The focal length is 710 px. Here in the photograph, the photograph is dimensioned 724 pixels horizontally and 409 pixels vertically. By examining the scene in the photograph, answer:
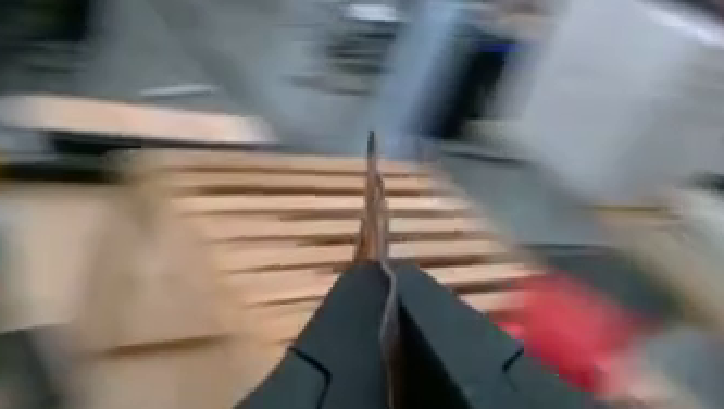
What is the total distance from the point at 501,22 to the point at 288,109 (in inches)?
42.14

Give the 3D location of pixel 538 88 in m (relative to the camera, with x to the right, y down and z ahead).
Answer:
(0.322, -0.215, 1.316)

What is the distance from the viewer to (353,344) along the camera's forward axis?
0.074 metres

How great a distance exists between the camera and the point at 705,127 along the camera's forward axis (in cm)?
125.8

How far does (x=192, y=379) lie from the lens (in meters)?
0.534

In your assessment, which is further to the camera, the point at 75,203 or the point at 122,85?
the point at 122,85

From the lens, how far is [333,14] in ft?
13.097

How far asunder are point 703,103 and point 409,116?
1.288 metres

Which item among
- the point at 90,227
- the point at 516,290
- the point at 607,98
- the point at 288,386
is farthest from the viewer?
the point at 607,98

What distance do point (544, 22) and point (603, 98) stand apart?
0.191 meters

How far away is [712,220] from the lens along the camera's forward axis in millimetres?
1204

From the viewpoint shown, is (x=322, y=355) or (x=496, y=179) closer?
(x=322, y=355)

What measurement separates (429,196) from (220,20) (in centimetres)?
370.5

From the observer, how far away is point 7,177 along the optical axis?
64.7 centimetres

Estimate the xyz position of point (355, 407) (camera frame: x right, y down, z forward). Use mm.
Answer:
(-1, 18, 62)

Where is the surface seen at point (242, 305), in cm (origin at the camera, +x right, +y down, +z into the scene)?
(-6.1, 5.1, 35.8)

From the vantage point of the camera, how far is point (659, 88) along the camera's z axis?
1.139 meters

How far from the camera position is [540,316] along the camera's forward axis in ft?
0.952

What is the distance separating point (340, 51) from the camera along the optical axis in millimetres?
3939

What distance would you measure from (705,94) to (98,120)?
964mm

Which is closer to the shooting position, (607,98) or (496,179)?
(607,98)

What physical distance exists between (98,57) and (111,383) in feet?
9.105

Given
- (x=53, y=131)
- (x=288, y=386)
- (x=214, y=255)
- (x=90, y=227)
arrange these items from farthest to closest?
1. (x=53, y=131)
2. (x=90, y=227)
3. (x=214, y=255)
4. (x=288, y=386)
